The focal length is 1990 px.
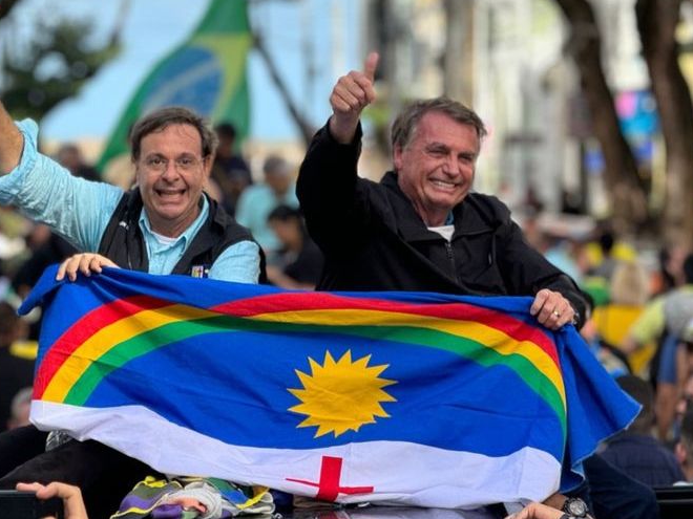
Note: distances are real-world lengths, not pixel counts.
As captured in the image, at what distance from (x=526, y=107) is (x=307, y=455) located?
198 ft

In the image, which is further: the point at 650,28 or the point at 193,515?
the point at 650,28

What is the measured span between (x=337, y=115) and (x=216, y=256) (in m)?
0.62

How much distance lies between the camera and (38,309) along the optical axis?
14.1 meters

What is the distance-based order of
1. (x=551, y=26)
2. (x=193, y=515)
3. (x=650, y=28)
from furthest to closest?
(x=551, y=26) > (x=650, y=28) > (x=193, y=515)

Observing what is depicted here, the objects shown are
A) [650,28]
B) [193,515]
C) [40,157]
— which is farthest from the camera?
[650,28]

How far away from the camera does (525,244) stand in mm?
6861

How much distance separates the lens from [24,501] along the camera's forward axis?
484cm

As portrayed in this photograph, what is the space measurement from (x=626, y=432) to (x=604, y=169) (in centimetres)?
1650

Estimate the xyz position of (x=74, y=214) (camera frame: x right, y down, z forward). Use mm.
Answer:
(-913, -151, 6667)

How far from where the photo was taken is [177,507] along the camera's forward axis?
17.7 ft

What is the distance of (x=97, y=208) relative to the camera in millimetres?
6691

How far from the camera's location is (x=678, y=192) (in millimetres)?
22614

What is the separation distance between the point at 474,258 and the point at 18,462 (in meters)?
1.69

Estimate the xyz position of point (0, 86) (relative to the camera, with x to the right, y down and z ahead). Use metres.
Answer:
(-8.18, -4.10, 47.00)

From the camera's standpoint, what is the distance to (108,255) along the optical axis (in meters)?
6.50

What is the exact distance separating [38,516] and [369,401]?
5.10ft

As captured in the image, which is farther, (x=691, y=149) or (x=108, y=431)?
(x=691, y=149)

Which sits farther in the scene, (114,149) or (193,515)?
(114,149)

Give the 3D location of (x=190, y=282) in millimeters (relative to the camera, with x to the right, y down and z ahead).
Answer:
(-482, 71, 6158)

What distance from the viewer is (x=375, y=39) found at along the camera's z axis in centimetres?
7899

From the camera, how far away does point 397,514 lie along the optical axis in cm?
576

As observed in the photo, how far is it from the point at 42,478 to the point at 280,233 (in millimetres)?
9144
